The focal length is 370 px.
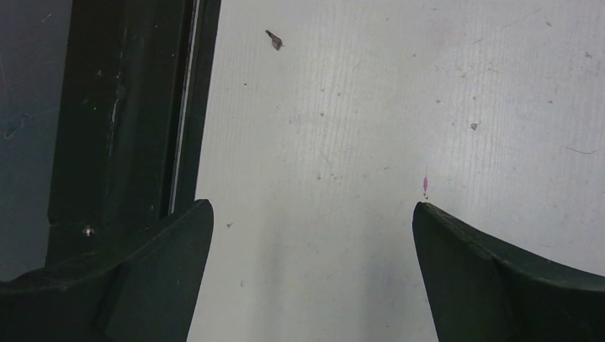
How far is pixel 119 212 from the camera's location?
1.159ft

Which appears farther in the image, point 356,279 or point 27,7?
point 27,7

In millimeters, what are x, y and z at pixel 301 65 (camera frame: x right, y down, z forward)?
(0, -87, 300)

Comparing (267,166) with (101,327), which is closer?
(101,327)

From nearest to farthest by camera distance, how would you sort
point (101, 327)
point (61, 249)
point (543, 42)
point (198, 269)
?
point (101, 327) < point (198, 269) < point (543, 42) < point (61, 249)

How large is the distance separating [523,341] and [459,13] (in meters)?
0.255

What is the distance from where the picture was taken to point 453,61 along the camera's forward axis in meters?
0.262

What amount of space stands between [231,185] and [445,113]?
0.183 meters

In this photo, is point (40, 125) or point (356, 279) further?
point (40, 125)

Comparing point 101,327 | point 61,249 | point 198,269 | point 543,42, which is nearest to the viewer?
point 101,327

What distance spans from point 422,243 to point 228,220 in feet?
0.703

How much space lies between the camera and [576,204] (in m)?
0.236

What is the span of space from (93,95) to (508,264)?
39.1 cm

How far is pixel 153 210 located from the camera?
1.127 ft

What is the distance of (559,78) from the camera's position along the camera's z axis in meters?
0.240

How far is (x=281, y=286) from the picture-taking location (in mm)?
302

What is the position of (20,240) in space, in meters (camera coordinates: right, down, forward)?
(-0.297, 0.074, 0.396)

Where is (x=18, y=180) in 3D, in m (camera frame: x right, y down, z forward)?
(-0.303, 0.010, 0.398)

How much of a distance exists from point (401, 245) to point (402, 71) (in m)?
0.133

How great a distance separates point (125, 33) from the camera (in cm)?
35.3

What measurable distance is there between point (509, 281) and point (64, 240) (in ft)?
1.352

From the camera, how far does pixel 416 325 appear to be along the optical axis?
0.268 metres

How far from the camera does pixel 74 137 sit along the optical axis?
371mm
